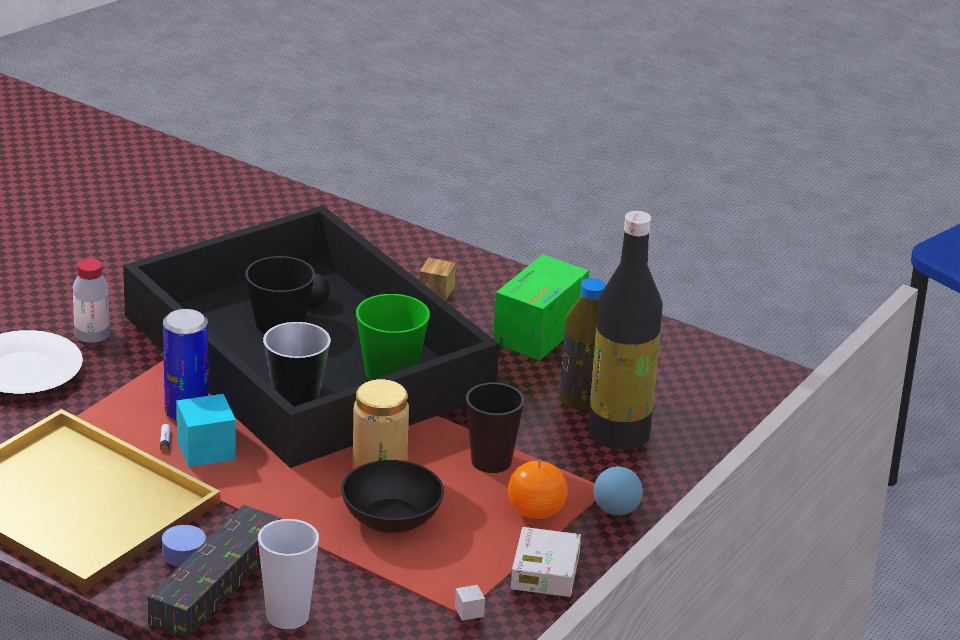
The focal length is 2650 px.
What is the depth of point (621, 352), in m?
3.124
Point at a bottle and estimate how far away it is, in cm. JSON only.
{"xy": [91, 302], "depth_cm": 331.4}
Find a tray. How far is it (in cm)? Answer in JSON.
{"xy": [89, 499], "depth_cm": 305.6}
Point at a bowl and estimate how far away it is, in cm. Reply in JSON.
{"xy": [392, 495], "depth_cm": 307.8}
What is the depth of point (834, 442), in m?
3.158
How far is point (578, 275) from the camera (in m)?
3.388
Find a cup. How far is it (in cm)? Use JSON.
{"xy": [288, 570], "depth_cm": 282.3}
